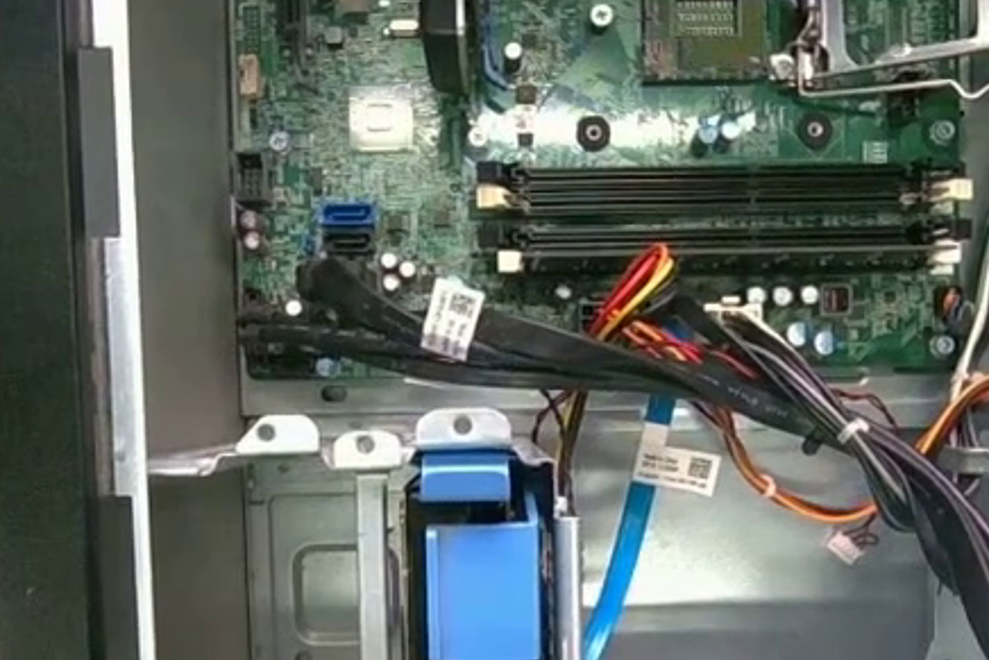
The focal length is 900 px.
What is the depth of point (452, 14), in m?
0.23
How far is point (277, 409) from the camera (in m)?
0.32
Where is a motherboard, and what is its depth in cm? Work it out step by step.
Pixel: (497, 91)
Endpoints: (237, 136), (960, 136)
Apparent size = 960 - 237 = 723 px
Actual size ~ 24.2 cm
Distance from the camera = focal length * actual size / apparent size = 900 * 24.2 / 723 = 30.1 cm
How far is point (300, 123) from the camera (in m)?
0.30
